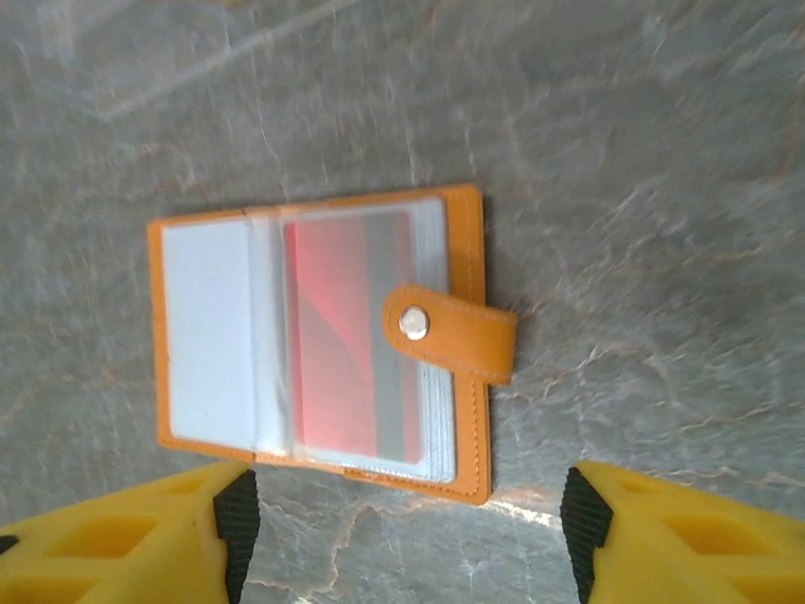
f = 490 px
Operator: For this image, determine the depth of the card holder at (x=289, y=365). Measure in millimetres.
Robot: 189 millimetres
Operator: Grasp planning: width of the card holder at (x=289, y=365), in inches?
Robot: 4.0 inches
